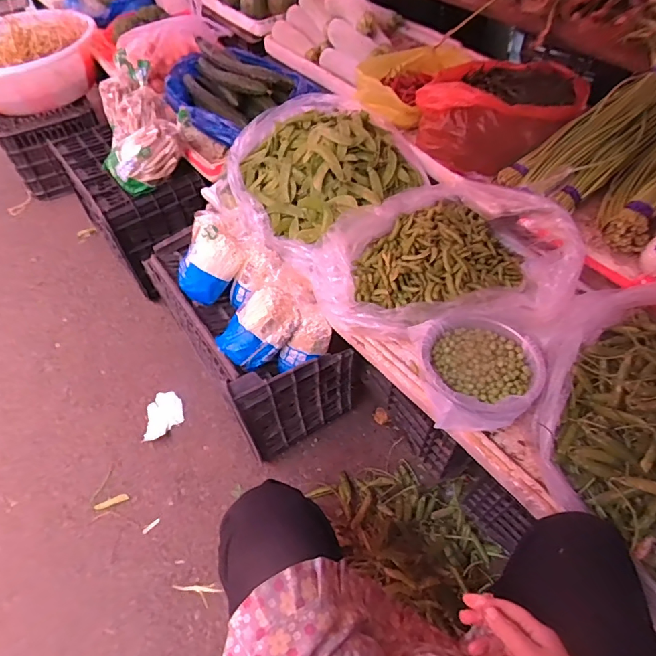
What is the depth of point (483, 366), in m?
0.700
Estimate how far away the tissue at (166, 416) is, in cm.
116.3
